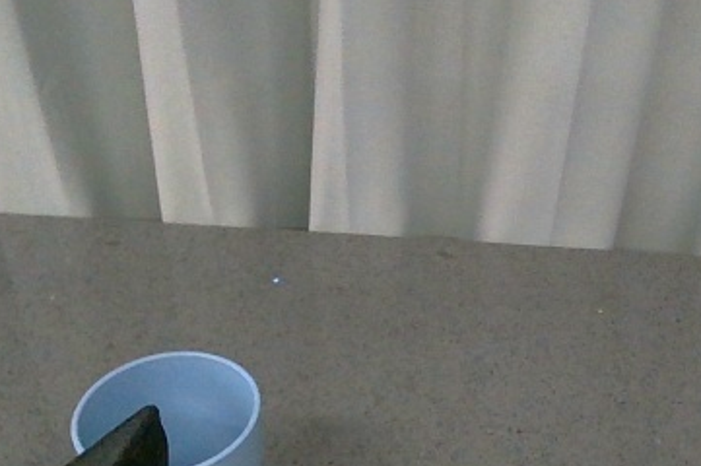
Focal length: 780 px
Question: Right or left: which way to slide the gripper toward the blue cup at column 206, row 397?
Answer: left

Question: Going 17 centimetres along the direction the fingers point: short of the blue cup at column 206, row 397 still? (yes/no)
Answer: yes

